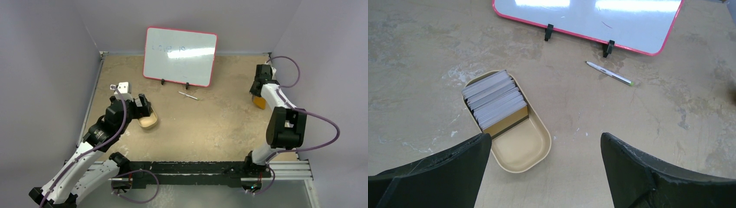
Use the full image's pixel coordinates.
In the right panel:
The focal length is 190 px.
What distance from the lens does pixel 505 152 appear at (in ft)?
1.15

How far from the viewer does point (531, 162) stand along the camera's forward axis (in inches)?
13.96

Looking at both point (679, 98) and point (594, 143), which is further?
point (679, 98)

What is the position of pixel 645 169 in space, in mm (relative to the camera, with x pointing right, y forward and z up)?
(38, 79, -27)

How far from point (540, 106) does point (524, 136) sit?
0.230 ft

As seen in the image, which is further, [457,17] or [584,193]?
[457,17]

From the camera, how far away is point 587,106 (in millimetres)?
421

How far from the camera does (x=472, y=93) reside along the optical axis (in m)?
0.31

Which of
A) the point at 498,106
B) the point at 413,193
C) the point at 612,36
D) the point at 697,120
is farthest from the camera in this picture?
the point at 697,120

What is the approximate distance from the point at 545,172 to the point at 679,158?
12.88 inches

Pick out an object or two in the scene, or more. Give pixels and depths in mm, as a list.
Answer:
- tin (530,149): 362 mm
- credit cards (495,102): 317 mm

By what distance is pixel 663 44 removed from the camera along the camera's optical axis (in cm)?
45.0

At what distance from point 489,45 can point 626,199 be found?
404 millimetres

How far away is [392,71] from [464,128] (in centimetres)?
17.2

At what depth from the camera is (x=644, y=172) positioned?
78 millimetres

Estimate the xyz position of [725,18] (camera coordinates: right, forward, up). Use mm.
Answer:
(610, 660, 312)

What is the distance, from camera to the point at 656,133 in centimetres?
44.3

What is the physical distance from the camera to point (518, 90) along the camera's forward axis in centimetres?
33.5
